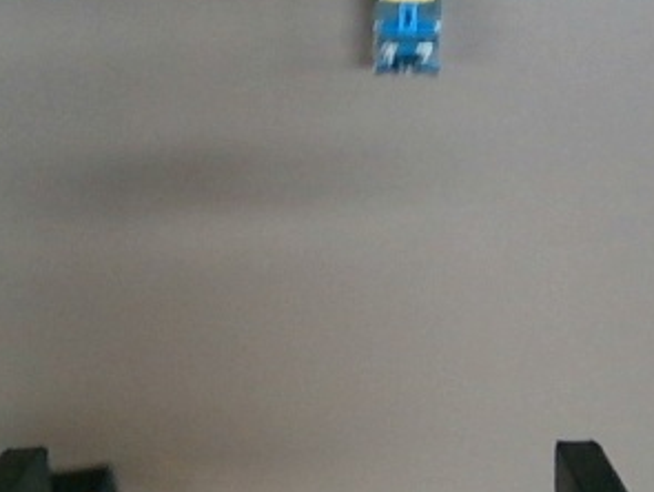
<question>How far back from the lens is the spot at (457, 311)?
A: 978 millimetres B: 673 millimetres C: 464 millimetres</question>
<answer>C</answer>
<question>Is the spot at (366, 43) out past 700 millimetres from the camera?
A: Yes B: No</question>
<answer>B</answer>
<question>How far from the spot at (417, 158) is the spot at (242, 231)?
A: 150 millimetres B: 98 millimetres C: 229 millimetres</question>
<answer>B</answer>
